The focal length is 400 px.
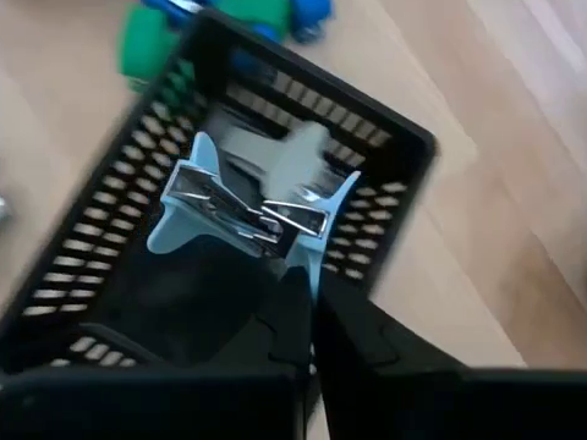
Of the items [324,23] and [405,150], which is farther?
[324,23]

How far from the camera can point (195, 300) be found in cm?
18.9

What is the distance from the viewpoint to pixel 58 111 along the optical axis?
18.9cm

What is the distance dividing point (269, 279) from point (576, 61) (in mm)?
227

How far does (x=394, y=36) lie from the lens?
22.6 cm

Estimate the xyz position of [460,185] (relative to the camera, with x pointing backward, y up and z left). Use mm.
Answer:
(-222, 19, -92)

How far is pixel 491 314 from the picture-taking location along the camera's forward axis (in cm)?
21.7

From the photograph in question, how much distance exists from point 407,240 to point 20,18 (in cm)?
22.7

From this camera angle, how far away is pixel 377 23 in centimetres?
22.5

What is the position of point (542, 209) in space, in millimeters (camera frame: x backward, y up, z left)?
(-230, 6, -141)

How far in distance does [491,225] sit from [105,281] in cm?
20.2

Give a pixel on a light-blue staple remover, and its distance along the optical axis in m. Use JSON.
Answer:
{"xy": [241, 214], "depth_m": 0.134}

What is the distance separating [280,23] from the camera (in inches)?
7.67

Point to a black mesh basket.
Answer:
(70, 311)

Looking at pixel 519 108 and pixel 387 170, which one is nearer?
pixel 387 170

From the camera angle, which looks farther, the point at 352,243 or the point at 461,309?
the point at 461,309

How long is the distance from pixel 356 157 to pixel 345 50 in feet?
0.220

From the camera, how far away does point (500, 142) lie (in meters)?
0.230

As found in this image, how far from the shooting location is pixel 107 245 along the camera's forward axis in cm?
16.9
